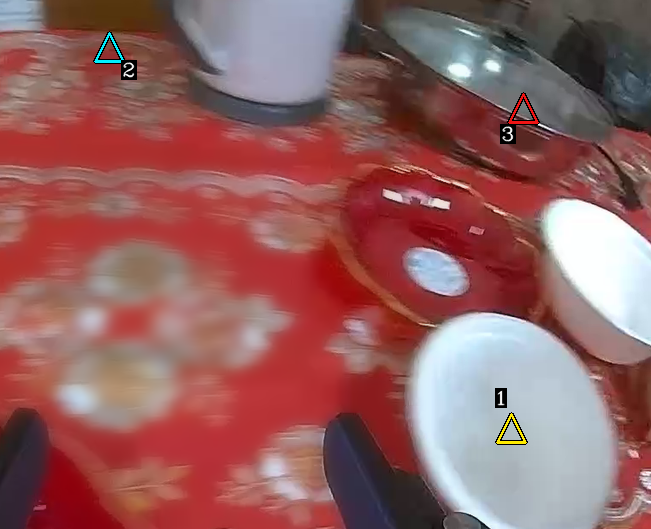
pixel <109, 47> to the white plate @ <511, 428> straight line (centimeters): 51.8
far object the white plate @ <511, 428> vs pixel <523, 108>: pixel <523, 108>
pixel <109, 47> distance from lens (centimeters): 50.3
